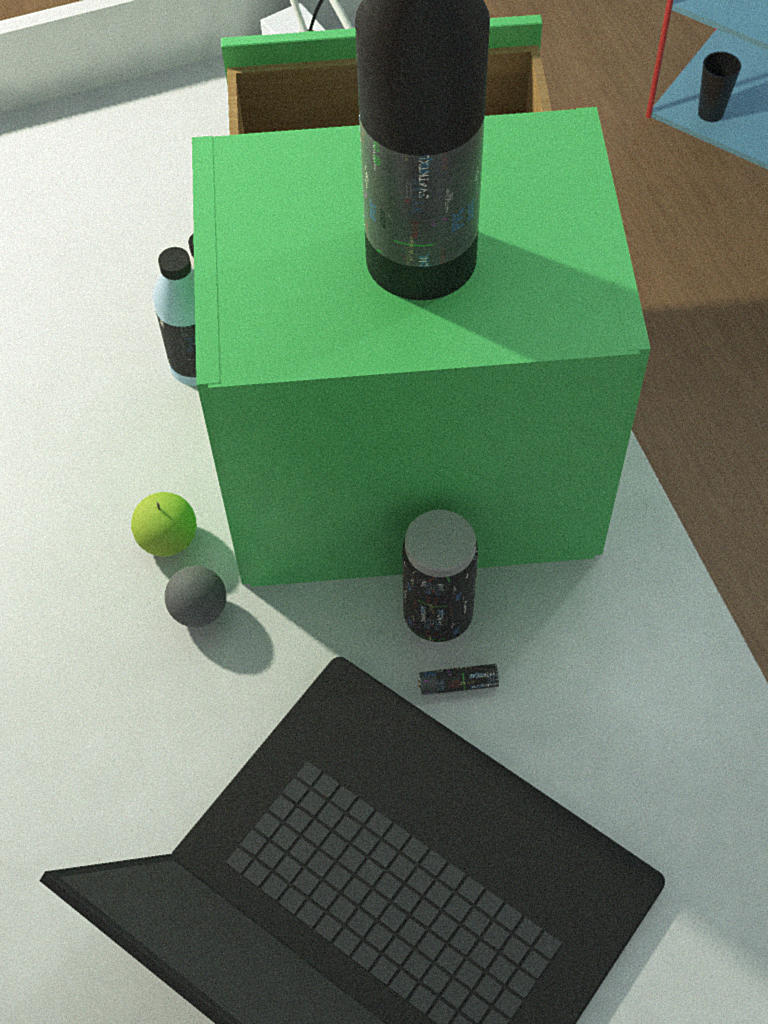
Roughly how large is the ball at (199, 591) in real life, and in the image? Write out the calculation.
Real size ≈ 5.5 cm
Opposite edges: (173, 618), (216, 575)
Apparent size = √((216 - 173)² + (618 - 575)²) = 61 px
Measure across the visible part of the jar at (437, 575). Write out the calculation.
Real size ≈ 6.2 cm
Opposite edges: (403, 575), (475, 575)
Apparent size = 475 - 403 = 72 px
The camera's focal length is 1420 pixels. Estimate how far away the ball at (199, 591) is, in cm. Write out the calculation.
Depth = focal length × real size / apparent size = 1420 × 5.5 / 61 = 128.0 cm
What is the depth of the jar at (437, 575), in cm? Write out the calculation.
Depth = focal length × real size / apparent size = 1420 × 6.2 / 72 = 122.3 cm
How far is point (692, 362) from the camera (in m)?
2.290
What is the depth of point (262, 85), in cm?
131.3
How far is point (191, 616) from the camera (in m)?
1.282
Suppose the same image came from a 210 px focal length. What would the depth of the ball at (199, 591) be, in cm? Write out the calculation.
Depth = focal length × real size / apparent size = 210 × 5.5 / 61 = 18.9 cm
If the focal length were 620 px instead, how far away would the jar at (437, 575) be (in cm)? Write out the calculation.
Depth = focal length × real size / apparent size = 620 × 6.2 / 72 = 53.4 cm
